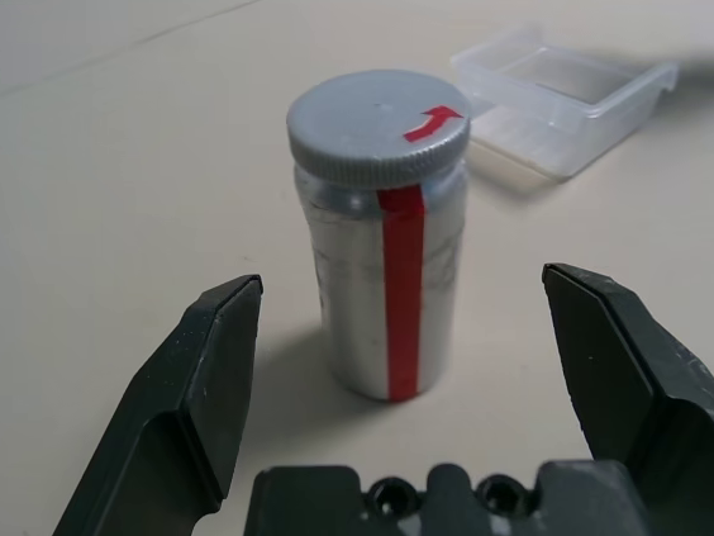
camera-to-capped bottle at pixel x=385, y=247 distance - 145 mm
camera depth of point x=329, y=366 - 217 mm
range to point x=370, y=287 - 159 mm
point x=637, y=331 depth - 88 mm
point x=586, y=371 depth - 101 mm
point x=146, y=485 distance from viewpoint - 75 mm
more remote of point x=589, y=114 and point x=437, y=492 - point x=589, y=114
